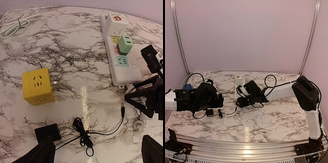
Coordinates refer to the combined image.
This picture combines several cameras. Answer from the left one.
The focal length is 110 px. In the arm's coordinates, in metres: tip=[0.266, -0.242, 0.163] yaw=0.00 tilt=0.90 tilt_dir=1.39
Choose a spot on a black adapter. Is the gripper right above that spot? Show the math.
Black adapter: pixel (48, 132)
Where the gripper would land: (83, 138)
Offset right in the image ≈ -0.073 m
Offset up in the image ≈ 0.008 m
Image right, in the arm's axes = (cos(yaw), sin(yaw)) = (cos(0.00), sin(0.00)) = (1.000, 0.000)
Image up, in the arm's axes = (-sin(yaw), cos(yaw)) = (0.000, 1.000)
Move = offset right × image right + offset up × image up = -0.073 × (1.000, 0.000) + 0.008 × (0.000, 1.000) = (-0.073, 0.008) m
Target = tip + move = (0.266, -0.242) + (-0.073, 0.008) = (0.193, -0.234) m
Distance to move = √((-0.073)² + 0.008²) = 0.073 m
Lined up (within 0.02 m)? 0.073 ≥ 0.02, so no
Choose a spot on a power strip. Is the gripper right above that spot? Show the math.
Power strip: pixel (123, 73)
Where the gripper would land: (83, 138)
Offset right in the image ≈ 0.097 m
Offset up in the image ≈ 0.158 m
Image right, in the arm's axes = (cos(yaw), sin(yaw)) = (cos(0.00), sin(0.00)) = (1.000, 0.000)
Image up, in the arm's axes = (-sin(yaw), cos(yaw)) = (0.000, 1.000)
Move = offset right × image right + offset up × image up = 0.097 × (1.000, 0.000) + 0.158 × (0.000, 1.000) = (0.097, 0.158) m
Target = tip + move = (0.266, -0.242) + (0.097, 0.158) = (0.363, -0.084) m
Distance to move = √(0.097² + 0.158²) = 0.185 m
Lined up (within 0.02 m)? 0.185 ≥ 0.02, so no
